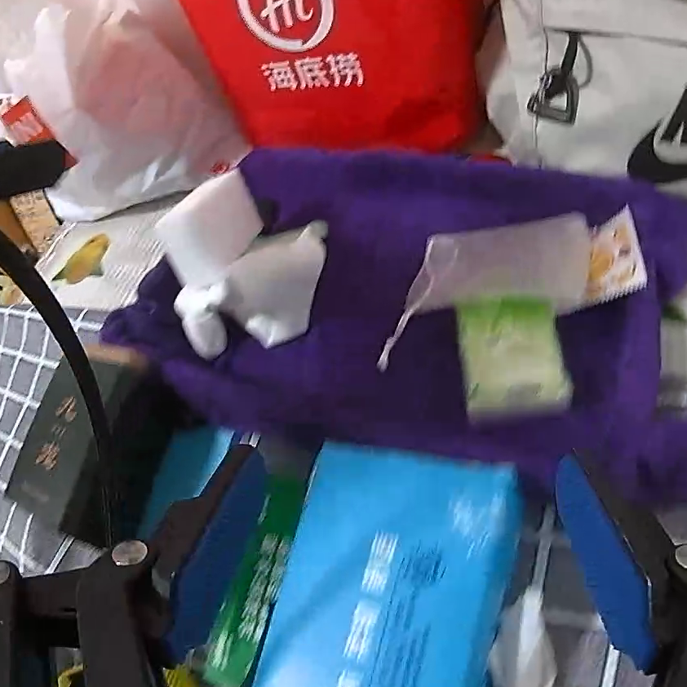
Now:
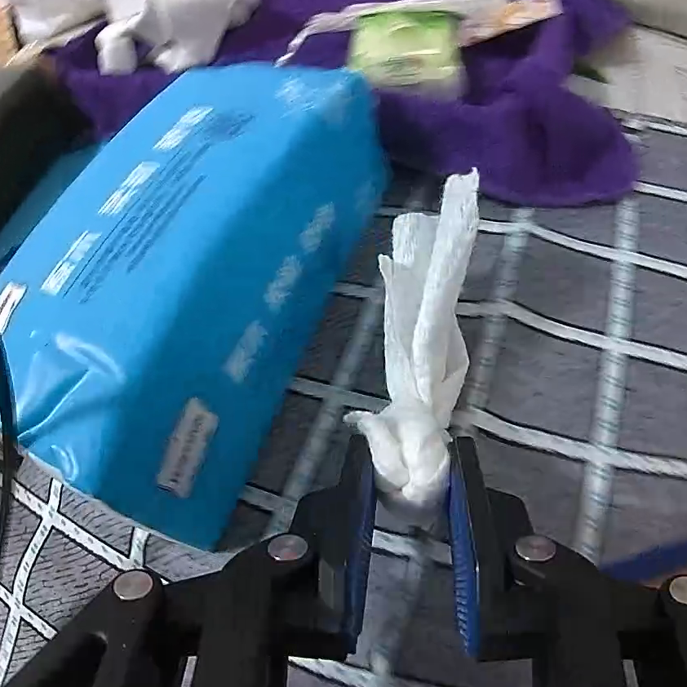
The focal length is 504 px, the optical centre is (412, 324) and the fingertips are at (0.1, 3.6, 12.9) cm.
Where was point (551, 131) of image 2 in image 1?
[656, 468]
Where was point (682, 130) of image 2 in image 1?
out of view
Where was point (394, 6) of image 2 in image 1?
[485, 274]
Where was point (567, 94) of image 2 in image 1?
[669, 431]
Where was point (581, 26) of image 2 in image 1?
[663, 278]
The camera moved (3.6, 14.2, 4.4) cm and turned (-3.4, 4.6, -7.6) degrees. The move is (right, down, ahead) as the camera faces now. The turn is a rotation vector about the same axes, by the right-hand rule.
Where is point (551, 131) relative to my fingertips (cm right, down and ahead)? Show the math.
In image 1: (656, 468)
Lens distortion: too large to triangulate
Depth ≈ 17.8 cm
Right of the camera ≈ 5.4 cm
Down from the camera ≈ -7.4 cm
From the fingertips = (right, down, depth) - fingertips = (5.4, -7.4, 17.8) - (0.1, 3.6, 12.9) = (5.3, -11.0, 4.9) cm
Between the fingers? no
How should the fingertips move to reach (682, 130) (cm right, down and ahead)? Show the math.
In image 1: out of view, so can't triangulate
Depth ≈ 20.0 cm
Right of the camera ≈ 12.7 cm
Down from the camera ≈ -9.2 cm
From the fingertips = (right, down, depth) - fingertips = (12.7, -9.2, 20.0) - (0.1, 3.6, 12.9) = (12.6, -12.8, 7.1) cm
Between the fingers? no
